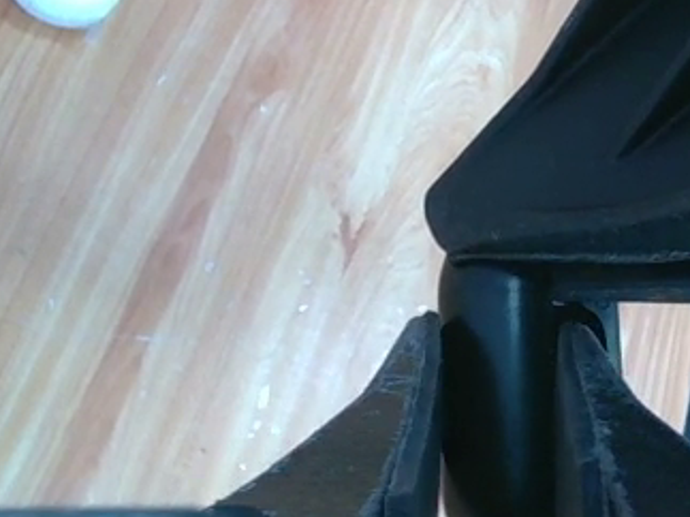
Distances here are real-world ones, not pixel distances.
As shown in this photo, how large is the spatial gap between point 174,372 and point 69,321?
4.1 cm

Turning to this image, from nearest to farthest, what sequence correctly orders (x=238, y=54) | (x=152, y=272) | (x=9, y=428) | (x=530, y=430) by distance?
(x=530, y=430) → (x=9, y=428) → (x=152, y=272) → (x=238, y=54)

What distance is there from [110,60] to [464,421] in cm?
27.0

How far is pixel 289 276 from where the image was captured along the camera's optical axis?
38.2 centimetres

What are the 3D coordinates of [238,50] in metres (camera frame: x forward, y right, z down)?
(0.388, -0.042, -0.085)

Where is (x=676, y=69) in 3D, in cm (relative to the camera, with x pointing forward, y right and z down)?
(11.0, 4.1, -2.4)

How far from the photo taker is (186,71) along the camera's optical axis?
379mm

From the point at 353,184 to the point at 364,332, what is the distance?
0.063 m

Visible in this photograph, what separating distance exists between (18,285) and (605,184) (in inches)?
10.44

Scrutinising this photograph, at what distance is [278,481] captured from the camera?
0.285 feet

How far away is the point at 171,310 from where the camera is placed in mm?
360

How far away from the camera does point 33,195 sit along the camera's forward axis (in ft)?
1.140

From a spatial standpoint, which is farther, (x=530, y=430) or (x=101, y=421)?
(x=101, y=421)

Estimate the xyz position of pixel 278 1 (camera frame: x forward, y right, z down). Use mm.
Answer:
(400, -26, -109)

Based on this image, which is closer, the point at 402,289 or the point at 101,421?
the point at 101,421

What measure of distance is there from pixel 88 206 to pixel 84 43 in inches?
2.43

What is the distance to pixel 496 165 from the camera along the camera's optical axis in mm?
137

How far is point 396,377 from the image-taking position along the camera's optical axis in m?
0.117

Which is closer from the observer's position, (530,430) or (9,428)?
(530,430)

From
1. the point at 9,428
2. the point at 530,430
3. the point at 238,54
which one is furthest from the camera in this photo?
the point at 238,54

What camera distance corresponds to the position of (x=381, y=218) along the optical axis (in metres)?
0.403

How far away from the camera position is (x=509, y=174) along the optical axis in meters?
0.134

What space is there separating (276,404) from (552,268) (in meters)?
0.249
